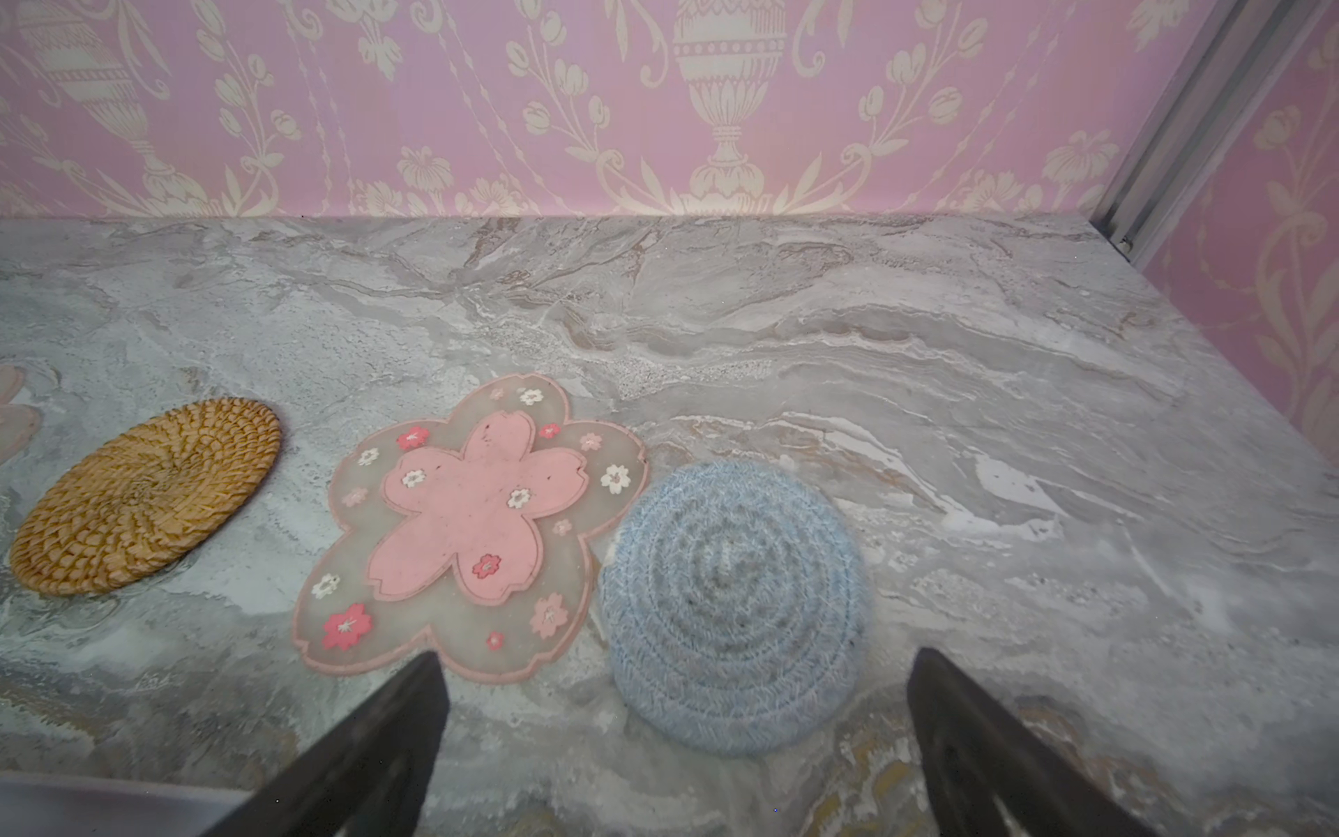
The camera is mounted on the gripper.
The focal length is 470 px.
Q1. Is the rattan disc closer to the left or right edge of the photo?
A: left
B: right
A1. A

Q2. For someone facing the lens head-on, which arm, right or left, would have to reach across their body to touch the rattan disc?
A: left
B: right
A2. A

